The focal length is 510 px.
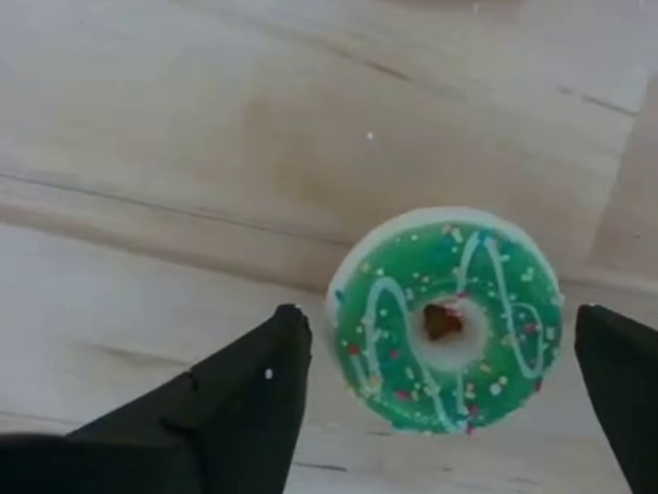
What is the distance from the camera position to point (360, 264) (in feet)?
0.323

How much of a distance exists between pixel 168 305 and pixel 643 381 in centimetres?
9.9

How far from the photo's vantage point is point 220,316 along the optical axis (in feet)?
0.403

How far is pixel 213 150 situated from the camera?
11.3 cm

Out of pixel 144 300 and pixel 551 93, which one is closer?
pixel 551 93

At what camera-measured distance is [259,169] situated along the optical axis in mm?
113

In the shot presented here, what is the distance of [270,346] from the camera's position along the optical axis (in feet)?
0.284

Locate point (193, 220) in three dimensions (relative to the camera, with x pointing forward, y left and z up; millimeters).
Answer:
(117, 29, 6)

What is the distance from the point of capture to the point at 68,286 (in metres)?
0.125

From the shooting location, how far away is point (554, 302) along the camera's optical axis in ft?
0.321

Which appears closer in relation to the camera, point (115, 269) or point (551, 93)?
point (551, 93)

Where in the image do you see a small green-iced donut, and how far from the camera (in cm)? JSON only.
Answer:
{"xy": [445, 324], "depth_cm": 10.5}

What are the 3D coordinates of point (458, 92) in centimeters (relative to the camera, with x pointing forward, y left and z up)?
(10.4, -2.7, 3.2)

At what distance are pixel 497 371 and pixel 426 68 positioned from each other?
6.4cm

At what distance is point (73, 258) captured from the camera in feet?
0.402

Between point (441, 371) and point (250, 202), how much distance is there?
0.054 metres

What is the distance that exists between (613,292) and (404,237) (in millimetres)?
55
